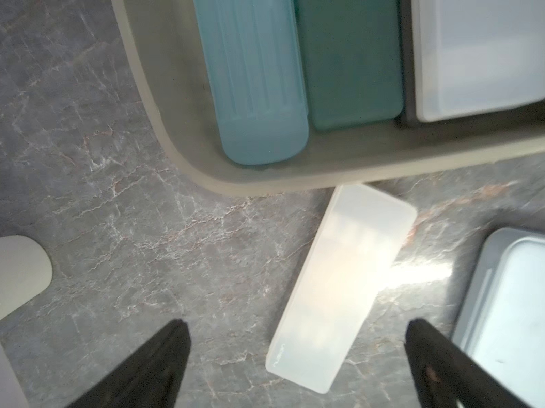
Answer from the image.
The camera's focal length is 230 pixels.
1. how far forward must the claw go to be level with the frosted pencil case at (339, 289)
9.0 cm
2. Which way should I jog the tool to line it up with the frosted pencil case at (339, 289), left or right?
right
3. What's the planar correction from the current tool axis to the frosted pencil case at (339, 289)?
right by 4.2 cm, down by 7.3 cm
